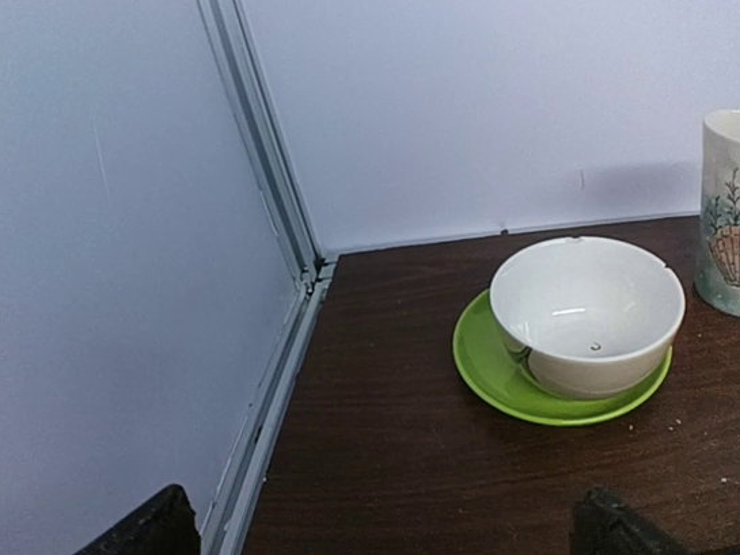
how far is the point at (x=575, y=50) from the point at (x=155, y=73) in real life
Answer in centimetres. 36.9 cm.
how far is the point at (x=393, y=29) from the point at (x=277, y=53) in real life
Answer in centimetres. 11.8 cm.
how far is the green saucer seen at (x=488, y=367) from the point at (x=682, y=143) in real life
Answer in centimetres. 33.7 cm.
how far is the point at (x=242, y=221) from the point at (x=342, y=223) in real life
Answer in centimetres. 12.8 cm.
Who's farther from the camera here, the green saucer seen at (x=488, y=367) or the point at (x=575, y=50)? The point at (x=575, y=50).
